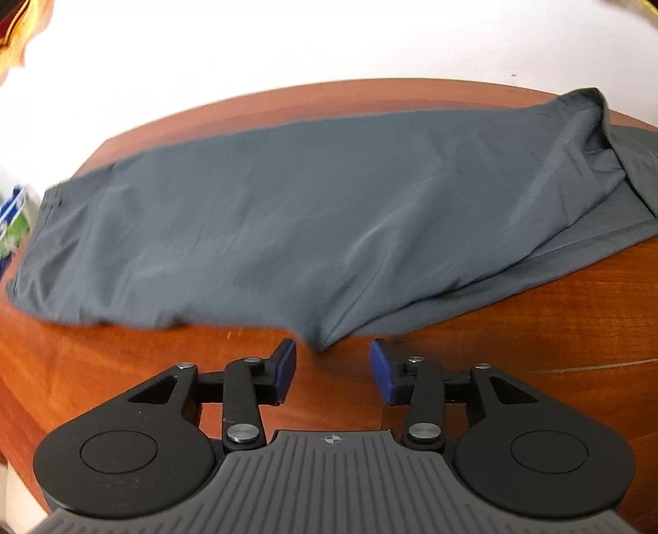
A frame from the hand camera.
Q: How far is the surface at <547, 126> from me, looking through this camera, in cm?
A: 27.6 centimetres
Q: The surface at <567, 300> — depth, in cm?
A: 17.2 centimetres
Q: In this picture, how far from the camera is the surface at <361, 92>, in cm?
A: 41.9 centimetres
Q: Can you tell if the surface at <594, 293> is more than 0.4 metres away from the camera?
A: nope
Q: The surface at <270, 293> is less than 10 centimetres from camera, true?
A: nope
